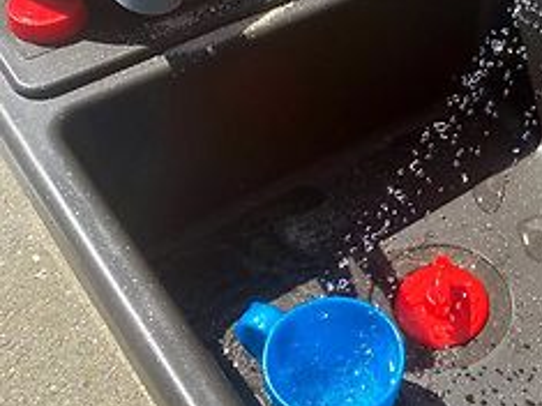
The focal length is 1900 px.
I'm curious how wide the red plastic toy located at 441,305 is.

4.9 centimeters

